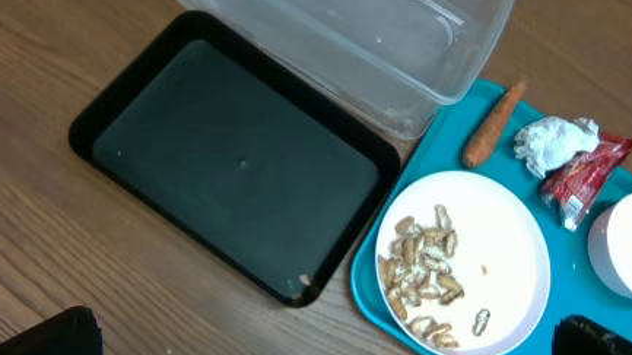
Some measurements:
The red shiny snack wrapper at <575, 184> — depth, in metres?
0.515 m.
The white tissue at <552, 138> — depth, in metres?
0.512 m.
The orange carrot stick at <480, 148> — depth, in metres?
0.506 m.
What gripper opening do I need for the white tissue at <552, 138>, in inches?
2.0 in.
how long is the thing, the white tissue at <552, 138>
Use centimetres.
8.8 cm.
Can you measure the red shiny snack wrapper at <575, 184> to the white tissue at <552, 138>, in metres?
0.058 m.
